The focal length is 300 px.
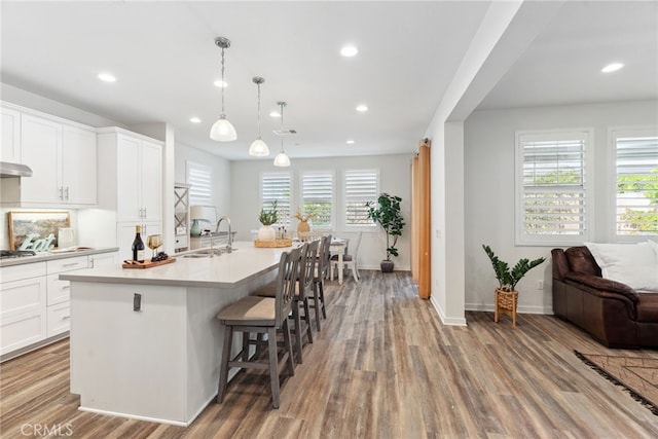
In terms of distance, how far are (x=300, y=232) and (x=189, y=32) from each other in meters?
2.77

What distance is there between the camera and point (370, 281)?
594 cm

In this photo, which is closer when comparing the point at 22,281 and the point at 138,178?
the point at 22,281

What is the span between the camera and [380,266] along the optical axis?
6797 millimetres

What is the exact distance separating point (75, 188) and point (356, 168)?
5190 mm

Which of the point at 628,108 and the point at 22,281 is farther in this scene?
the point at 628,108

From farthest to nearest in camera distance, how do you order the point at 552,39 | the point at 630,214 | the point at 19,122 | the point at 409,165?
the point at 409,165 → the point at 630,214 → the point at 19,122 → the point at 552,39

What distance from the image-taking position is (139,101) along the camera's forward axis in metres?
3.75

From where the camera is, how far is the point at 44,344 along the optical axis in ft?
10.0

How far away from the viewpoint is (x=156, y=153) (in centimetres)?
457

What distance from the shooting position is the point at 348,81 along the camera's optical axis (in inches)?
125

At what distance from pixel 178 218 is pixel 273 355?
4340mm

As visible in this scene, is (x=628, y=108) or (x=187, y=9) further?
(x=628, y=108)

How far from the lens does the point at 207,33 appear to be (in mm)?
2346

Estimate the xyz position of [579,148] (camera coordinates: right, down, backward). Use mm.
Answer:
(3213, -910, -3906)

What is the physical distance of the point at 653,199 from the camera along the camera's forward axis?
3.71 metres

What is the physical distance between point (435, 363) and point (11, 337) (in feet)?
12.5

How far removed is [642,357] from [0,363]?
5707 millimetres

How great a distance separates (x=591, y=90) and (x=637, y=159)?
3.73ft

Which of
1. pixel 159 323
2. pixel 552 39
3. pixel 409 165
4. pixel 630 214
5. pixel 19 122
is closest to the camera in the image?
pixel 159 323

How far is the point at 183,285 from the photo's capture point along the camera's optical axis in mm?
1826

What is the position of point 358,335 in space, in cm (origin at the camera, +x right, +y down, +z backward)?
(31, 125, -327)

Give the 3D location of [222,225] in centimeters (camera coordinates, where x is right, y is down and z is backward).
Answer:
(-256, 15, -731)
